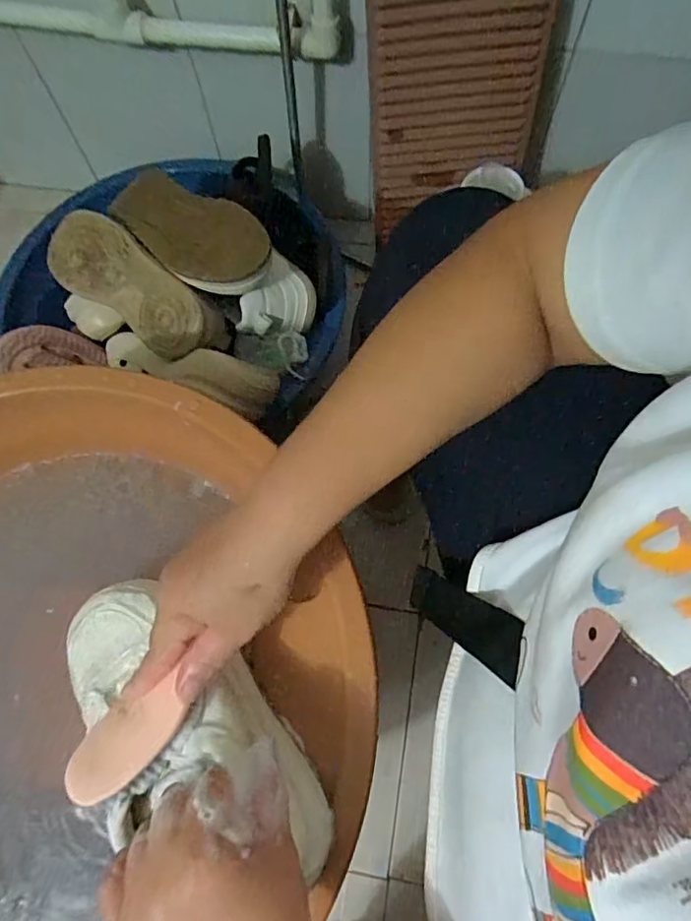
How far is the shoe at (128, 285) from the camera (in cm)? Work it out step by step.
Edge pixels: (56, 228), (226, 349)
Real span parallel to the image plane ~ 26.3 cm
Span in pixels = sqrt((226 - 56)**2 + (349 - 228)**2) = 209 px
Focal length ~ 550 px
Depth = focal length * real span / span in pixels = 550 * 26.3 / 209 = 69.2 cm
